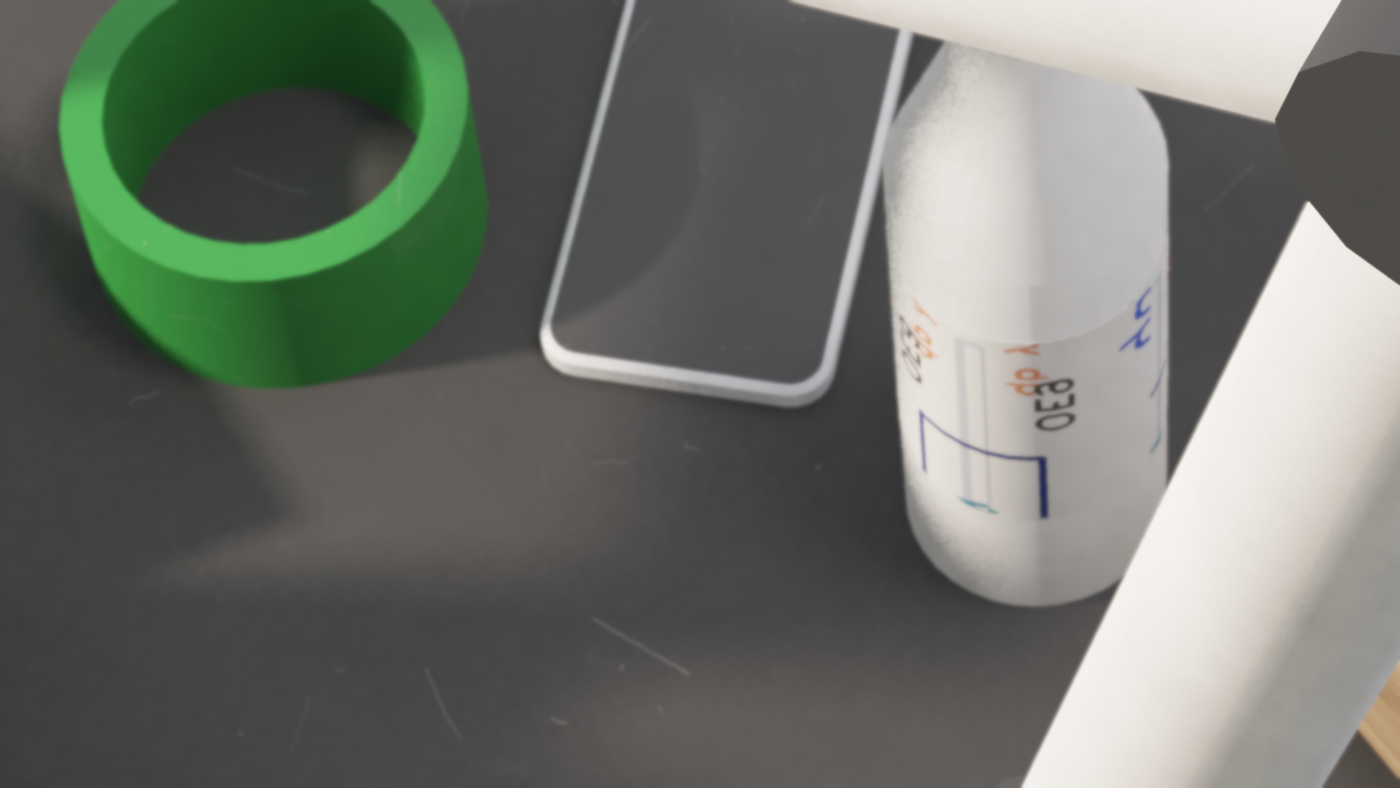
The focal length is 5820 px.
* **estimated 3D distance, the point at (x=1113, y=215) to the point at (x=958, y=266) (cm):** 3
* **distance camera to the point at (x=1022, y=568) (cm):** 131
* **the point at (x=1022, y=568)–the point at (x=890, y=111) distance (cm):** 14
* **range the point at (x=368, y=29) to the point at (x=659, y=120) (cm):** 7
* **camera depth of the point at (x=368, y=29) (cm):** 138
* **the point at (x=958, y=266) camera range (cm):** 121
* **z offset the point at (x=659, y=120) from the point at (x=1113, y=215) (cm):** 19
